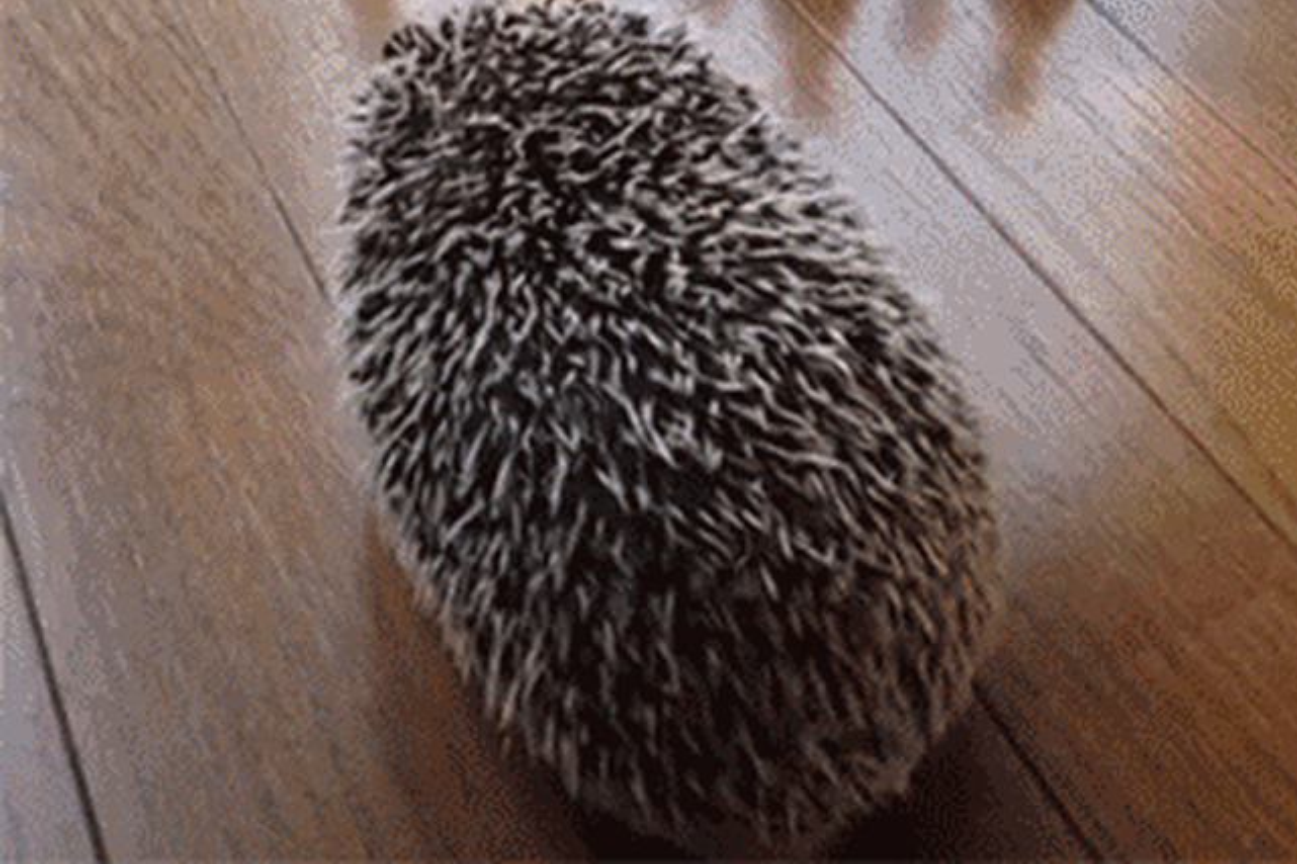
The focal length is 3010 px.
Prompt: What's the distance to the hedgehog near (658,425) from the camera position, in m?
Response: 0.526 m

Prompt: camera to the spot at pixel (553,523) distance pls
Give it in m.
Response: 0.525 m

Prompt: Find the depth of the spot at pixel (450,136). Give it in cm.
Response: 56.7 cm

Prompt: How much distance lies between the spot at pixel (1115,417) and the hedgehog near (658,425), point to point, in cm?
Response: 14.2 cm

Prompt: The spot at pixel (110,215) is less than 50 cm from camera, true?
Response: no

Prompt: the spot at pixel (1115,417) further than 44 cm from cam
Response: yes

